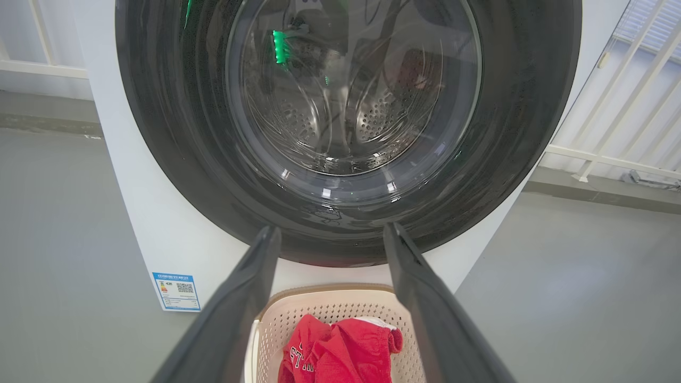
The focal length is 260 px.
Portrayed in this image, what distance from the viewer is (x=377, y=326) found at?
401 mm

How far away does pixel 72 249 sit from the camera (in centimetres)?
54.2

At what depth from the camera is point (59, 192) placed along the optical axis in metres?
0.626

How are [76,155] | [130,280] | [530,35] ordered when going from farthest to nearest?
[76,155], [130,280], [530,35]

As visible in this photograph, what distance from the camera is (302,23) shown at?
27.1cm

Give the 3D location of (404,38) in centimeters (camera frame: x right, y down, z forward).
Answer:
(7.0, -16.2, 28.2)

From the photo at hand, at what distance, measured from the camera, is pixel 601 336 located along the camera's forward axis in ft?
1.947

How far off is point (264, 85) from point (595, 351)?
0.873 metres

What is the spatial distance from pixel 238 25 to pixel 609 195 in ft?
5.016

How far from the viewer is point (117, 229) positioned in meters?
0.599

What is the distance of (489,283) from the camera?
69.4 cm

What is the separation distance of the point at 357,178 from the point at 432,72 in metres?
0.168

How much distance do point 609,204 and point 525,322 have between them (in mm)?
990

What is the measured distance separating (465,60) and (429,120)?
79mm

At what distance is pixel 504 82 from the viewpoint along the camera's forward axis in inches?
10.91

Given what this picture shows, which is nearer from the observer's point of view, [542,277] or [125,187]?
[125,187]

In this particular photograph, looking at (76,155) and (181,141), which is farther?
(76,155)

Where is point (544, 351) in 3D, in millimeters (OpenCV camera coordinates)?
(444, 361, 543)

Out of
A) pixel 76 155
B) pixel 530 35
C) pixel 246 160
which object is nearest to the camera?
pixel 530 35

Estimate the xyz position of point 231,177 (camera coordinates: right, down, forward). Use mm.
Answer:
(-130, -9, 310)

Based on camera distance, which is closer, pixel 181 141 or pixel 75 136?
pixel 181 141

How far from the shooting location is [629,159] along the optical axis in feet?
3.441

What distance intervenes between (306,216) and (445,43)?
26.4 cm
